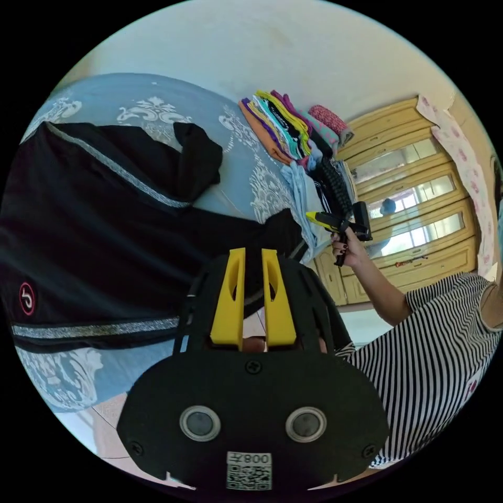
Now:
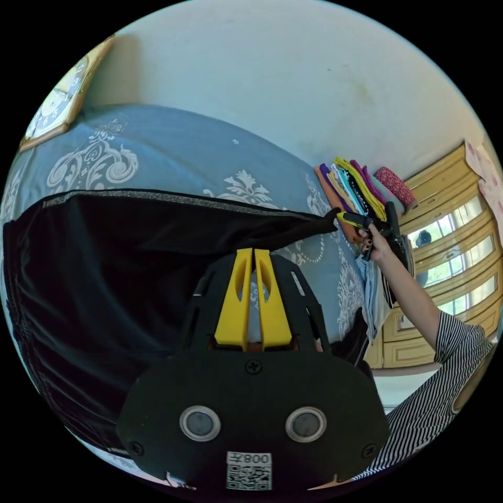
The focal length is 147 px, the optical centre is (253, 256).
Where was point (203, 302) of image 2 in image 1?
on the gripper
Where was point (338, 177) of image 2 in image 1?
[258, 105]
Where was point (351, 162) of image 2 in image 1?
[272, 92]
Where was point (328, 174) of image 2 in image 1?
[248, 103]
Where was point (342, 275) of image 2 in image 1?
[258, 173]
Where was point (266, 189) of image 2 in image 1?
[173, 106]
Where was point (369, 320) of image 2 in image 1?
[304, 226]
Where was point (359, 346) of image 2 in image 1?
[291, 242]
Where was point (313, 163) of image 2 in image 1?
[237, 99]
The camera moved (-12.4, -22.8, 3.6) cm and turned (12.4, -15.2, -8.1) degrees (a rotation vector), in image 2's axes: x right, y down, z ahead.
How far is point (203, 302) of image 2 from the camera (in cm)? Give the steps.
Same point in image 1: it moves with the camera, so can't triangulate
Estimated depth ≈ 7.7 cm
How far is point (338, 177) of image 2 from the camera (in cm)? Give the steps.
Same point in image 1: (258, 105)
Lens distortion: too large to triangulate
Estimated depth ≈ 54.1 cm
